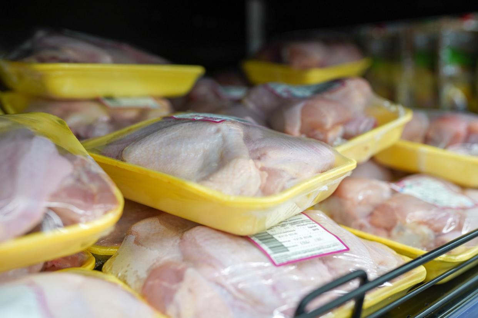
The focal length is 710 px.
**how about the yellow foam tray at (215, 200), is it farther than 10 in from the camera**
yes

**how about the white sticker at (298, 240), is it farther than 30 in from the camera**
no

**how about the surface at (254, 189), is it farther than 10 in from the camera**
yes

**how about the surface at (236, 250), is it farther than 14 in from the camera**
yes

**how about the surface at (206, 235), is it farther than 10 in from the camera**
yes

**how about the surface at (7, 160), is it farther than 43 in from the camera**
no

